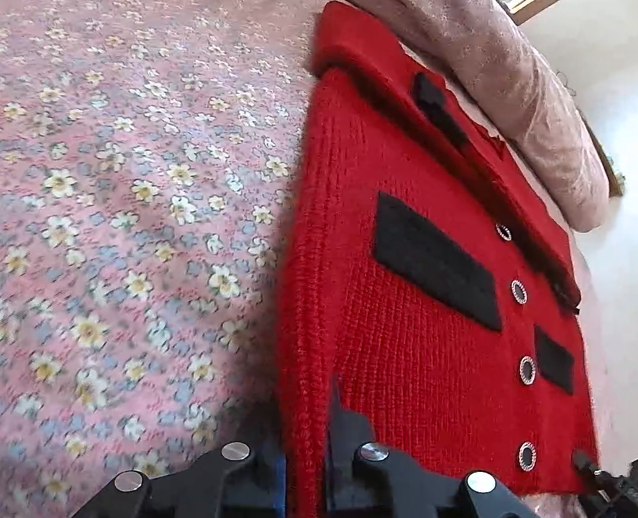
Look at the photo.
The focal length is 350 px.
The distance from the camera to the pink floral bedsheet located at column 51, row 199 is 8.5 centimeters.
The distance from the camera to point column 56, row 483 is 5.5 centimeters.
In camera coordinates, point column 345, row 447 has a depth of 8.0 centimeters.
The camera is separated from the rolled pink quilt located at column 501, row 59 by 41.6 centimeters.
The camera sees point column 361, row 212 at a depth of 16.5 centimeters.
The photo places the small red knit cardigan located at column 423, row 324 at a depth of 16.0 centimeters.
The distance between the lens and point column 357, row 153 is 18.6 centimeters.
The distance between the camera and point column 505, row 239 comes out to 29.1 centimeters.
